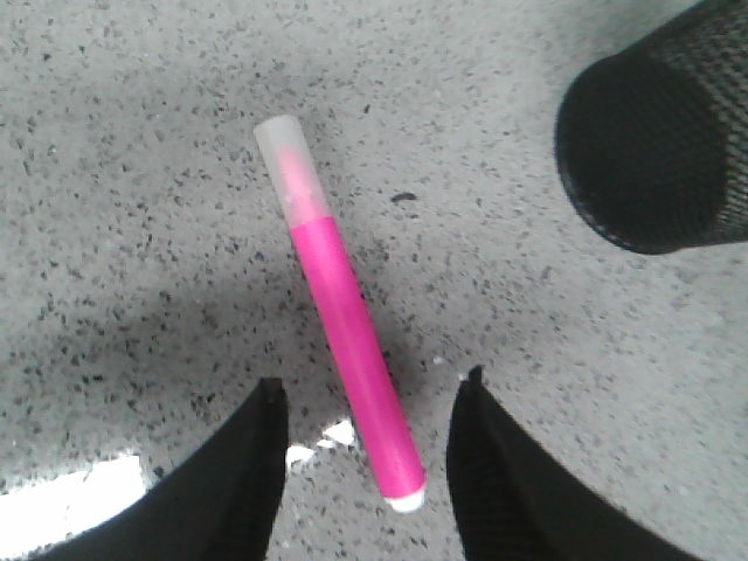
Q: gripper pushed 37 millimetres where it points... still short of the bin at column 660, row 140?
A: yes
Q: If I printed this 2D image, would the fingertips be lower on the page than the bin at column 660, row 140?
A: Yes.
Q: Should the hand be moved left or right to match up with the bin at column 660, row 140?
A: Right, judging by the image.
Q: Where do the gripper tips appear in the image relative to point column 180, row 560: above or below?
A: The gripper tips appear above point column 180, row 560 in the image.
